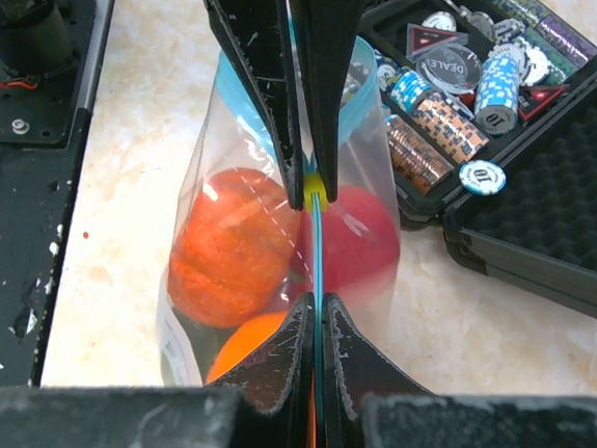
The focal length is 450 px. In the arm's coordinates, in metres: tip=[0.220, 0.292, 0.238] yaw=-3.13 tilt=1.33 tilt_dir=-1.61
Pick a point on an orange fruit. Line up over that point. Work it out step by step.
Orange fruit: at (233, 249)
Going straight down, the gripper lands at: (270, 395)
Error right in the image ≈ -0.032 m
Error up in the image ≈ 0.034 m
Image right, in the arm's axes = (cos(yaw), sin(yaw)) = (cos(-3.13), sin(-3.13)) = (-1.000, -0.012)
Image up, in the arm's axes = (-sin(yaw), cos(yaw)) = (0.012, -1.000)
Move = error right · image right + error up · image up = -0.032 · (-1.000, -0.012) + 0.034 · (0.012, -1.000) = (0.032, -0.034) m
Goal = tip + move = (0.220, 0.292) + (0.032, -0.034) = (0.252, 0.258) m
Length of the move = √(0.032² + (-0.034)²) = 0.047 m
Lined up to begin with (within 0.02 m)? 0.047 ≥ 0.02, so no
